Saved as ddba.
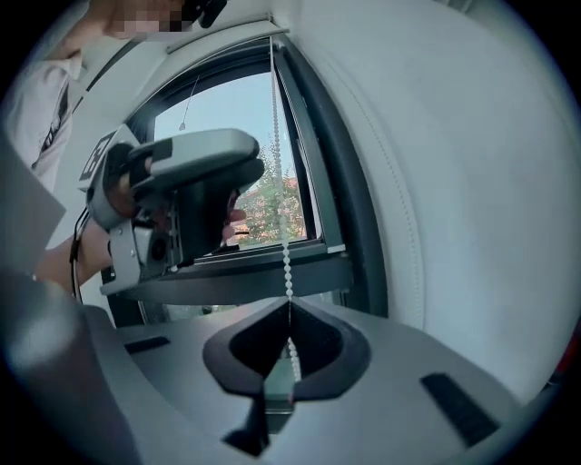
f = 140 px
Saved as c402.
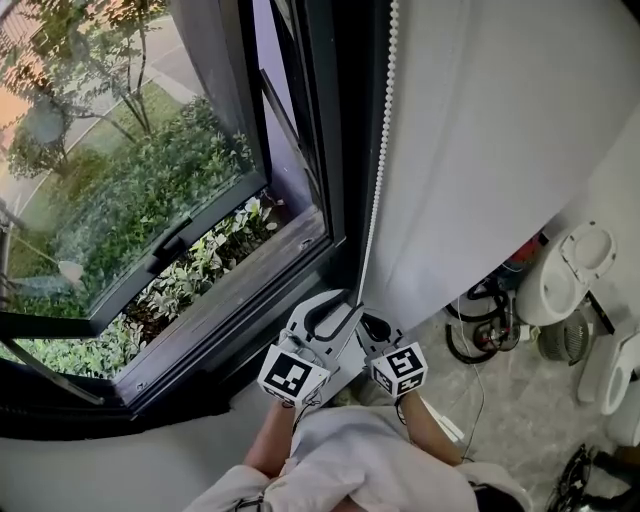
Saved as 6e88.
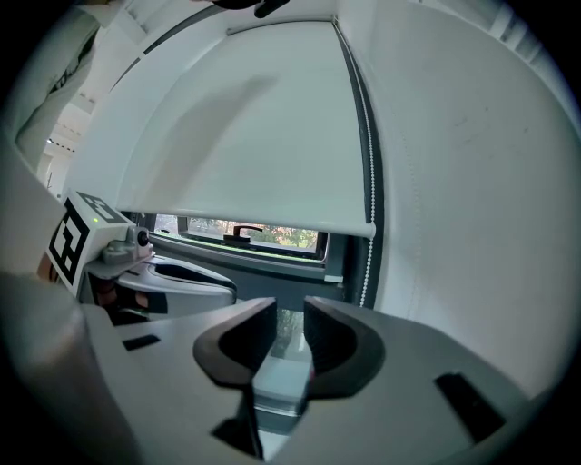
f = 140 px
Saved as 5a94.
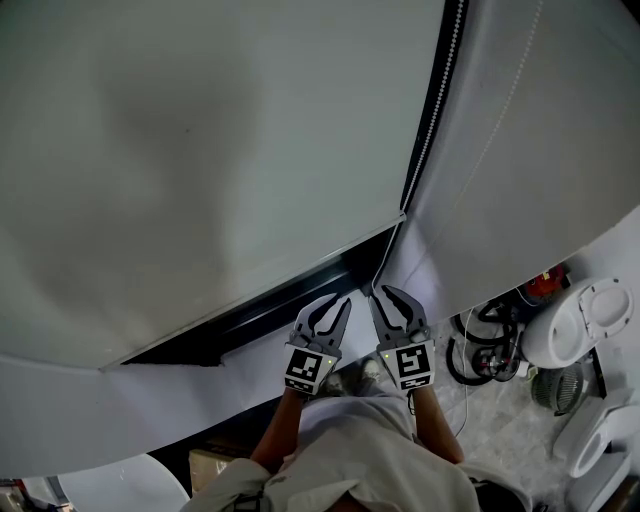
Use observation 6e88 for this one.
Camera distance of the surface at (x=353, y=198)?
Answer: 0.213m
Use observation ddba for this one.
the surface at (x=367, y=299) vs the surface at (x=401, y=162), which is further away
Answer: the surface at (x=367, y=299)
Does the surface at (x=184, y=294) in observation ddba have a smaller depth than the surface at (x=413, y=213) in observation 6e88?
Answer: no
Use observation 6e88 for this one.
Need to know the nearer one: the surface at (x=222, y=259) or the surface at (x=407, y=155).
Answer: the surface at (x=407, y=155)
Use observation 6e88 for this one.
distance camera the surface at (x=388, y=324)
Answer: 0.053m
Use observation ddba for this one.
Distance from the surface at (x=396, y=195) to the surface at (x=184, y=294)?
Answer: 0.427m
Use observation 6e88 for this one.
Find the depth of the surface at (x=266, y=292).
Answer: 0.258m
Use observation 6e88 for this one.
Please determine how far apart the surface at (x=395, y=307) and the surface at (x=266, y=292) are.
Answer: 0.220m
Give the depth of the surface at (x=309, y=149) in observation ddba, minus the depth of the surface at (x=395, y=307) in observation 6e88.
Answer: 0.113m
